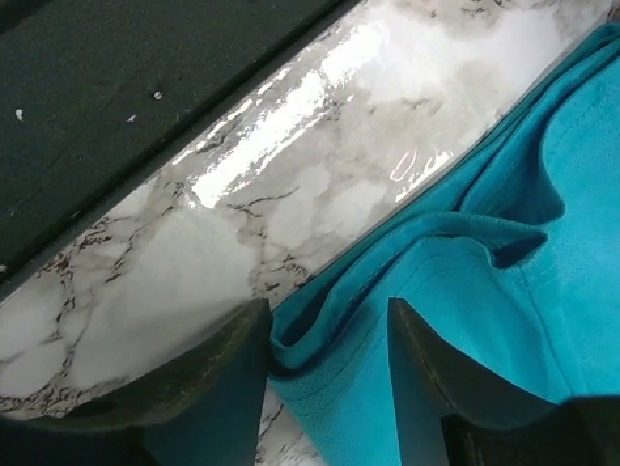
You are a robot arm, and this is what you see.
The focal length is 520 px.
### Whether the fabric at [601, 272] is to the gripper's right. (Y/N)
Y

### Tell me whether the jaws would still fall short of the fabric once pushed 2.9 inches along their axis. (Y/N)
N

